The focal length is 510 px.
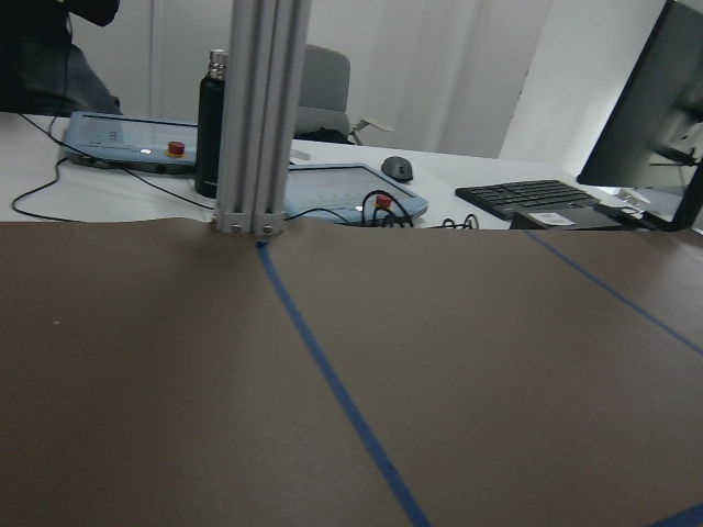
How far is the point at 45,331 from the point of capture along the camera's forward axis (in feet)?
1.09

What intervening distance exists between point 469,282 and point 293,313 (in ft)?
0.64

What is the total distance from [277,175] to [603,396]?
13.30 inches

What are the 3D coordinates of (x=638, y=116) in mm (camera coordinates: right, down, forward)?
(464, -241, 822)

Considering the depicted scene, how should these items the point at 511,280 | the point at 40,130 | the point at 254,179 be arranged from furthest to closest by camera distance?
1. the point at 40,130
2. the point at 511,280
3. the point at 254,179

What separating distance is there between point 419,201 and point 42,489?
716 mm

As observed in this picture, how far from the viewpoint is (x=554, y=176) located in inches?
49.48

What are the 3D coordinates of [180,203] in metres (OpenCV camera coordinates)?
(-0.248, -0.090, 0.741)

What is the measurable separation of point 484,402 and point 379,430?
0.289 ft

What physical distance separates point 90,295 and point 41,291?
0.111 feet

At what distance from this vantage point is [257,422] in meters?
0.30

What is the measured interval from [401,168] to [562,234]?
40.3cm

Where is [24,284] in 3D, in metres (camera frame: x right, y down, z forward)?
(-0.239, 0.014, 0.371)

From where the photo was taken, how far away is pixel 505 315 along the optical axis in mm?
469

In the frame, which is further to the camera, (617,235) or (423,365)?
(617,235)

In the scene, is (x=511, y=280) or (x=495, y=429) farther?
(x=511, y=280)

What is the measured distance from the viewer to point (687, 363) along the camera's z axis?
17.98 inches

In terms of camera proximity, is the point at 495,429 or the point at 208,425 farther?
the point at 495,429

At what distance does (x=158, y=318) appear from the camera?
36.8 cm

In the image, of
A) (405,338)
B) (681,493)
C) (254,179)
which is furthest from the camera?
(254,179)

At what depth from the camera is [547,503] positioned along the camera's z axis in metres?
0.29

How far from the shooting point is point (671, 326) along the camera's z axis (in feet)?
1.68

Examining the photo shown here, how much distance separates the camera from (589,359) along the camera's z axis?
43.3 centimetres
